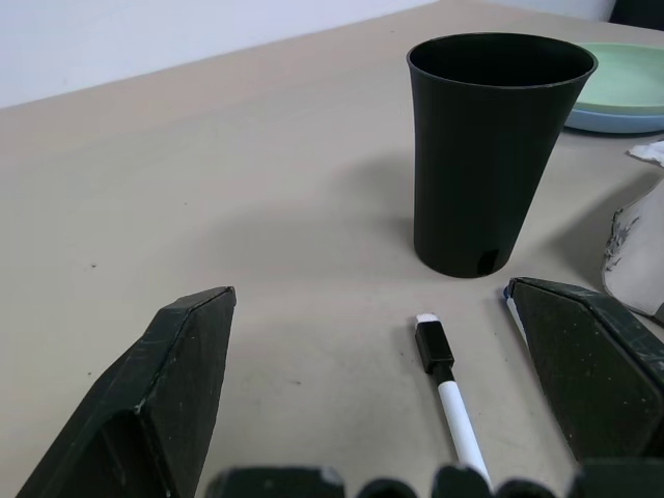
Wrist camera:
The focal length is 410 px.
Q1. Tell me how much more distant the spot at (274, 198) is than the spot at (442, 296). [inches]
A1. 2.9

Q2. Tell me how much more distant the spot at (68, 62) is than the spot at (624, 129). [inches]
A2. 5.6

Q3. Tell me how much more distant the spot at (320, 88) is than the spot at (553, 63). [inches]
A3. 10.2

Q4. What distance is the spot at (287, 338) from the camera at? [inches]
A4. 7.6

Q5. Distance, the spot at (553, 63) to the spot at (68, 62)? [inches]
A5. 20.3

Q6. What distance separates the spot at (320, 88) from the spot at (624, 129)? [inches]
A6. 11.3

